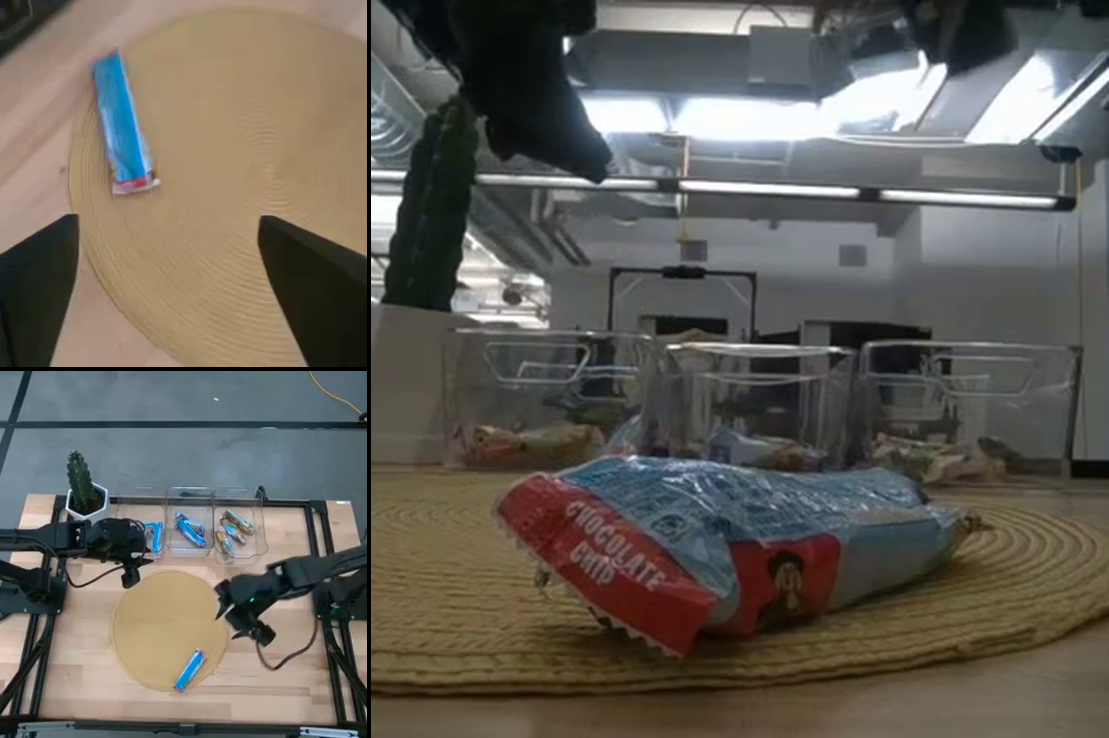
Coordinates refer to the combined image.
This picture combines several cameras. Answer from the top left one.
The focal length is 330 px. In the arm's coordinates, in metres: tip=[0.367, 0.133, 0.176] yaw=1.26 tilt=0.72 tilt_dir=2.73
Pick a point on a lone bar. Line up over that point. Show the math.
Lone bar: pixel (126, 127)
Spot straight below the gripper: (130, 278)
Offset right in the picture: about -0.006 m
Offset up in the picture: about 0.124 m
Picture right, in the arm's axes = (cos(yaw), sin(yaw)) = (cos(1.26), sin(1.26)) = (0.306, 0.952)
Picture up, in the arm's axes = (-sin(yaw), cos(yaw)) = (-0.952, 0.306)
Move = offset right * picture right + offset up * picture up = -0.006 * (0.306, 0.952) + 0.124 * (-0.952, 0.306) = (-0.120, 0.032) m
New position = tip + move = (0.367, 0.133) + (-0.120, 0.032) = (0.247, 0.165) m
Distance to move = sqrt((-0.120)^2 + 0.032^2) = 0.124 m
Lined up before moving (within 0.02 m)? 0.124 >= 0.02, so no
